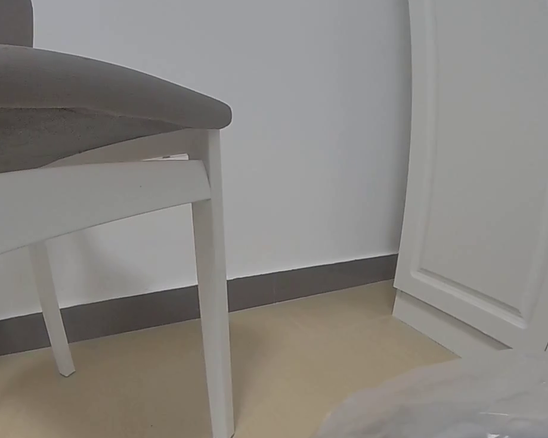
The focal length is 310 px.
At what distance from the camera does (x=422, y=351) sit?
0.628 meters

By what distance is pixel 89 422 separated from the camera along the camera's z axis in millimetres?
370

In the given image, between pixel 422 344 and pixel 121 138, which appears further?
pixel 422 344

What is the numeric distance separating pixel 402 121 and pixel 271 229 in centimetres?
56.5

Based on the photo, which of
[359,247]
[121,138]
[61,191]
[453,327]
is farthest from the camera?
[359,247]

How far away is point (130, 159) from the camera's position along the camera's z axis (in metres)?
0.324

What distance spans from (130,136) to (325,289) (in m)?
0.765

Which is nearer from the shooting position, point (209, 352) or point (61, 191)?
point (61, 191)

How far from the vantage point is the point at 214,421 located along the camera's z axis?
36.2cm

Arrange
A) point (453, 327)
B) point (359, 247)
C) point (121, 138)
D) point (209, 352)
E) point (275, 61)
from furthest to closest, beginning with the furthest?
point (359, 247) > point (275, 61) > point (453, 327) > point (209, 352) > point (121, 138)

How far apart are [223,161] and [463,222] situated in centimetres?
53.8

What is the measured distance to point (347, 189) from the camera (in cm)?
91.3

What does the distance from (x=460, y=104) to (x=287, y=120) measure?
395mm

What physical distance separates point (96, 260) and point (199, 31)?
1.861ft

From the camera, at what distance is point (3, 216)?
0.367ft

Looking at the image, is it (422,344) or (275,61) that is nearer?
(422,344)

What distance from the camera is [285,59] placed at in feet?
2.515

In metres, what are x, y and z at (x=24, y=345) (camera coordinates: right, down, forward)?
(-0.587, 0.267, 0.536)

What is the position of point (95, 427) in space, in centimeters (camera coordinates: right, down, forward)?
(-28.5, 32.0, 36.0)

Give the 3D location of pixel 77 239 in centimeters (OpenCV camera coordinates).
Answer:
(-42.5, 2.7, 59.6)

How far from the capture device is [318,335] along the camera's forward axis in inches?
27.30

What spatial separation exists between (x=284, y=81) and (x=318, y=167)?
0.238 meters

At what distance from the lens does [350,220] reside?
939 millimetres
